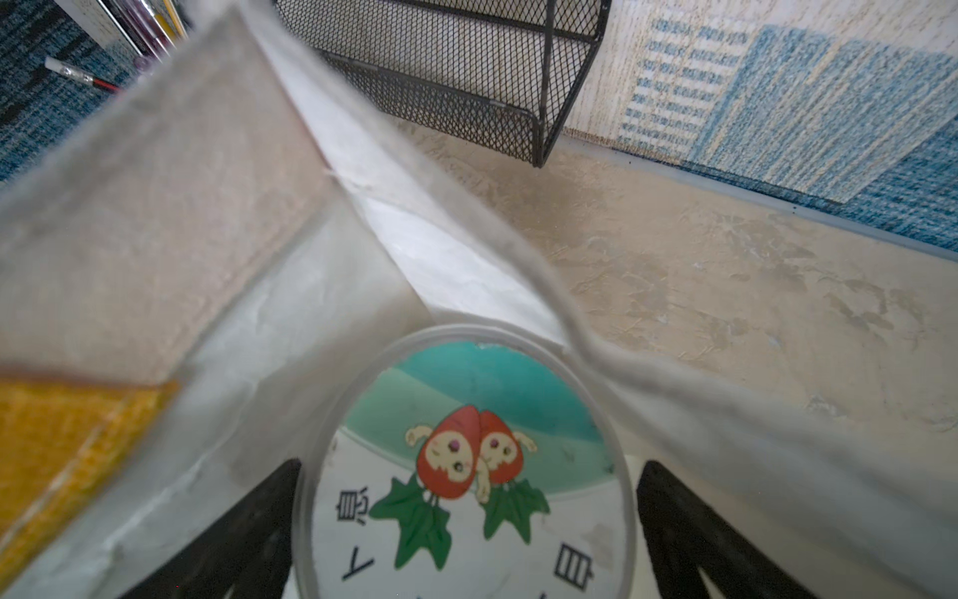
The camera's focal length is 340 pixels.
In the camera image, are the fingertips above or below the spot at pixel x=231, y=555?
Above.
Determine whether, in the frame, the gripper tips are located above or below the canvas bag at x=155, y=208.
Below.
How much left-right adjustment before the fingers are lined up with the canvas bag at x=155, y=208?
5.3 cm left.
